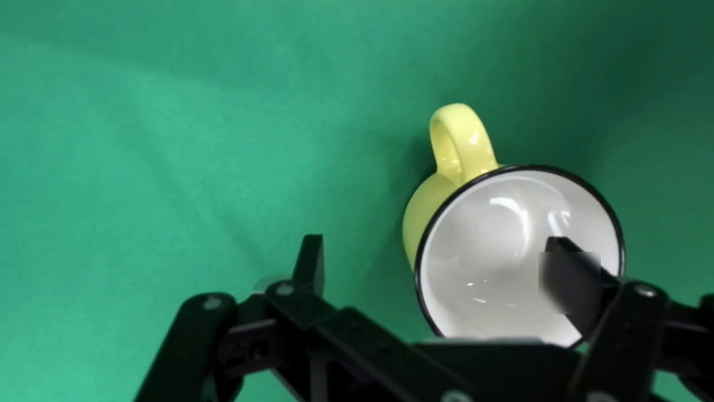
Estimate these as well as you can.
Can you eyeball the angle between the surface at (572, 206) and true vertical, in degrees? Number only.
2
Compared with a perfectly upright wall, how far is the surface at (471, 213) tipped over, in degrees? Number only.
82
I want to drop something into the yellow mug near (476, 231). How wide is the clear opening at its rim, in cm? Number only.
8
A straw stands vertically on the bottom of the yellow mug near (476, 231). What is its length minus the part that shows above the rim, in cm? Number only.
8
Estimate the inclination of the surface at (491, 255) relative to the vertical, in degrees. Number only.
76
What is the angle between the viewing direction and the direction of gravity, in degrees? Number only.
11
